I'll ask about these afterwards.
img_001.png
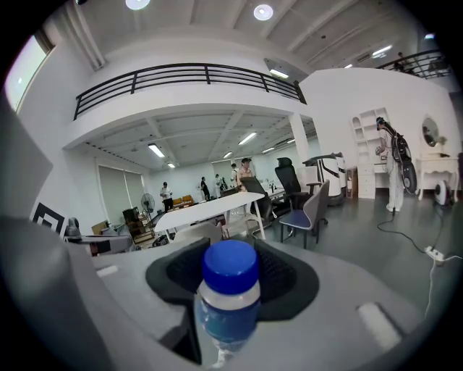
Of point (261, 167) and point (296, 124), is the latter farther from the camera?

nope

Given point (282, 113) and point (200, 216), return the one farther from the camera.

point (282, 113)

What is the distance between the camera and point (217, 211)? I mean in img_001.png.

0.99 m

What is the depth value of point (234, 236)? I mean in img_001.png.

1.78 m

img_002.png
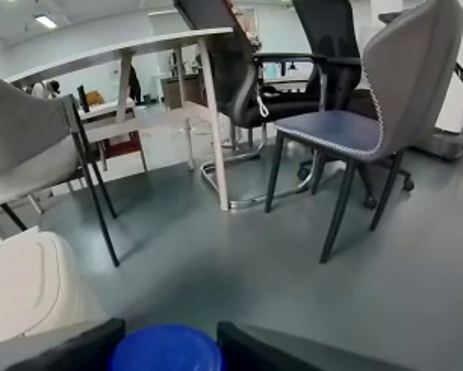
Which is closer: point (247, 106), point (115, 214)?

point (247, 106)

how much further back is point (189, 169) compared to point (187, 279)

0.75 m

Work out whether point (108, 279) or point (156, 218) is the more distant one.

point (156, 218)

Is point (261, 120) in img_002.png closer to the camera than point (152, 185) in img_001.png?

yep

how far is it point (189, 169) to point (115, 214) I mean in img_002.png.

0.60 m

